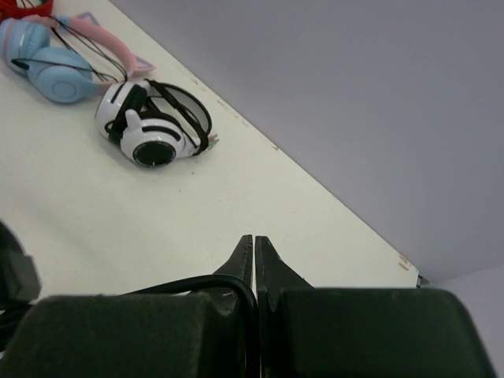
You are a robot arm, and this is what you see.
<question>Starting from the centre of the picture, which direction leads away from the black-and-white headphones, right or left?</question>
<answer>Right.</answer>
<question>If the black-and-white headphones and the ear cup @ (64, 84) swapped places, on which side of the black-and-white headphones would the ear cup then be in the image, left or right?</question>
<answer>Right.</answer>
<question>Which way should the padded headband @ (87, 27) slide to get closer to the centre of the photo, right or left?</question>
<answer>Right.</answer>
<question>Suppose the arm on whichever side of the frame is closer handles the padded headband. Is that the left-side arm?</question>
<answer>Yes.</answer>
